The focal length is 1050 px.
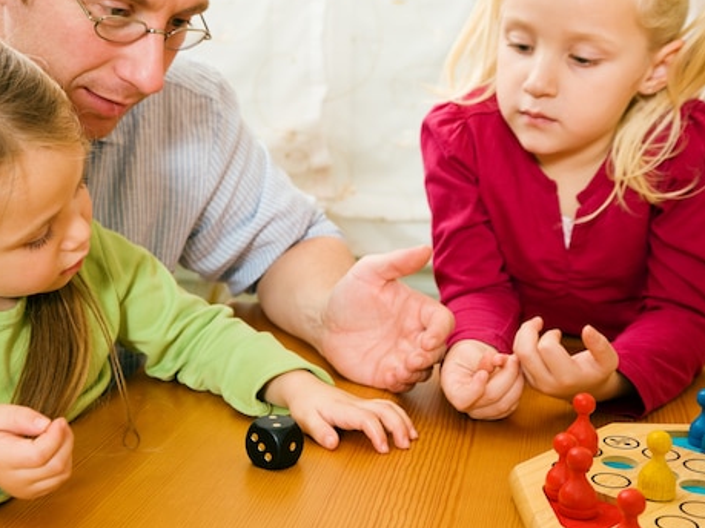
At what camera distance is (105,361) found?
1126 millimetres

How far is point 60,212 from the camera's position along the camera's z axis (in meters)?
0.96

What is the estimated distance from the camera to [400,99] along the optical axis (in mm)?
2060

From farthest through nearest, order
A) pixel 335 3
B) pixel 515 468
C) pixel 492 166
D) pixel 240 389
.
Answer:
pixel 335 3 > pixel 492 166 > pixel 240 389 > pixel 515 468

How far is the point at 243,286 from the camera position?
1.53 meters

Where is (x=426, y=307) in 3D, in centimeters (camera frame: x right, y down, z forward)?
(9, 5, 124)

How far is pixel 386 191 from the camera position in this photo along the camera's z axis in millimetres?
2102

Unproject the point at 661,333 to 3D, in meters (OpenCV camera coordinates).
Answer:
(0.37, 0.08, 1.27)

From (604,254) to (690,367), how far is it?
0.64 feet

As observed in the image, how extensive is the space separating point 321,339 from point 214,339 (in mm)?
174

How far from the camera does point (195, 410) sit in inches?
44.0

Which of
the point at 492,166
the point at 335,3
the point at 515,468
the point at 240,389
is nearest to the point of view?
the point at 515,468

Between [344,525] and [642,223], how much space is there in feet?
2.19

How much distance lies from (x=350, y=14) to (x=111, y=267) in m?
1.05

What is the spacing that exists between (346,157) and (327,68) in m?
0.18

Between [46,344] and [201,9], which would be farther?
[201,9]

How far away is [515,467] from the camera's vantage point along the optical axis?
0.96m

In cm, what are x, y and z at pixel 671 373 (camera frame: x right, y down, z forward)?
(37, 13, 122)

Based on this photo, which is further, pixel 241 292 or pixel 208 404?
pixel 241 292

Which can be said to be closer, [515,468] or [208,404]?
[515,468]

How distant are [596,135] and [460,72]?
0.39 m

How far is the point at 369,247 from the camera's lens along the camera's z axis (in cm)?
214

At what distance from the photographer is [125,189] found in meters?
1.40
